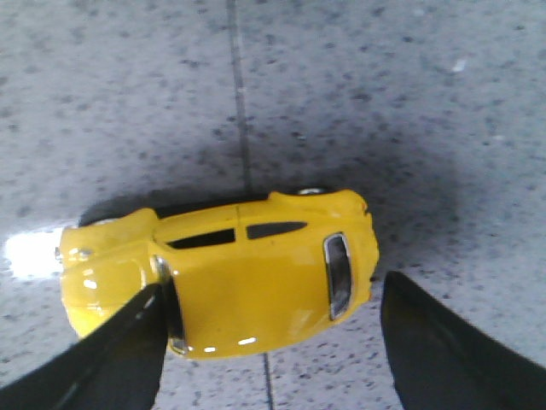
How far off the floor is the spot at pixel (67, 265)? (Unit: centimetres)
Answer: Approximately 2.3 centimeters
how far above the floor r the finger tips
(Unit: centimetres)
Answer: Approximately 3.8 centimeters
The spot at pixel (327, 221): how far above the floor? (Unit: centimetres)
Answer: Approximately 3.3 centimeters
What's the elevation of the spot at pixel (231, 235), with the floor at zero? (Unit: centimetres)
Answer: Approximately 3.5 centimeters
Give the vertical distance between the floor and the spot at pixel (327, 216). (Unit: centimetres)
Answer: Approximately 3.2 centimeters
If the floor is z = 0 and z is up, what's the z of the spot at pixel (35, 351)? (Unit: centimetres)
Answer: Approximately 0.0 centimeters
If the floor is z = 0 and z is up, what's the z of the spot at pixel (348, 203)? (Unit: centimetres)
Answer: Approximately 2.9 centimeters
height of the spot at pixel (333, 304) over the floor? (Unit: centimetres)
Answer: Approximately 4.0 centimeters
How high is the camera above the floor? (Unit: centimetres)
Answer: Approximately 14.5 centimeters
